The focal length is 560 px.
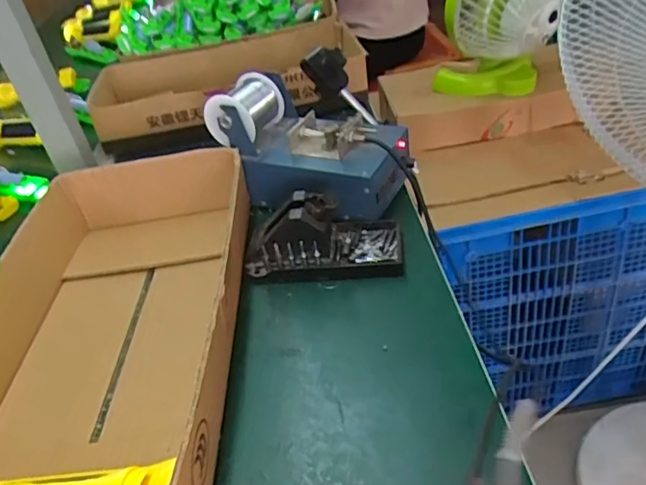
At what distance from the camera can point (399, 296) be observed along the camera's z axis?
0.527 metres

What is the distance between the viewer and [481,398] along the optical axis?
42.4cm

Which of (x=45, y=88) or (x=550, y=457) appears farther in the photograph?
(x=550, y=457)

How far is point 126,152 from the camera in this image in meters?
0.822

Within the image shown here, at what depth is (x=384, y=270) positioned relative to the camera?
1.794 ft

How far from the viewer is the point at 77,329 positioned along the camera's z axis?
1.735 feet

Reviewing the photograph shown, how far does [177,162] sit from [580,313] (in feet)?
2.624

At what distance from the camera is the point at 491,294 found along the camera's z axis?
3.224 ft

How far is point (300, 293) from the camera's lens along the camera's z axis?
0.548m

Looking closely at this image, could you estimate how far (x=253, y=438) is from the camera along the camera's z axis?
423 millimetres

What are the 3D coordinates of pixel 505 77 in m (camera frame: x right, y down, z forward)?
(0.356, -0.322, 1.083)

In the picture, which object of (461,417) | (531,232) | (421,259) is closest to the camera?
(461,417)

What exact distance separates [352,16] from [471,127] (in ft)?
2.314

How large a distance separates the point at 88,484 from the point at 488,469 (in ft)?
0.834

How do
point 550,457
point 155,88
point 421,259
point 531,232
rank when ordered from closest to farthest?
point 421,259, point 531,232, point 155,88, point 550,457

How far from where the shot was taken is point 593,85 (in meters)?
0.574

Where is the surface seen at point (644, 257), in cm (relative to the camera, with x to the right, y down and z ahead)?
(56.3, 2.6, 97.4)

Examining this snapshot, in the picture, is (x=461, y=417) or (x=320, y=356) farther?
(x=320, y=356)

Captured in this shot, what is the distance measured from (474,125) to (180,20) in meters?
0.579

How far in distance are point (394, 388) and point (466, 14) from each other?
80.2 centimetres

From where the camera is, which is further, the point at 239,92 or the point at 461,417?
the point at 239,92

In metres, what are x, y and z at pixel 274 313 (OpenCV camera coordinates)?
(-0.046, 0.068, 0.531)

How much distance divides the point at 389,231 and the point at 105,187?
1.074 ft
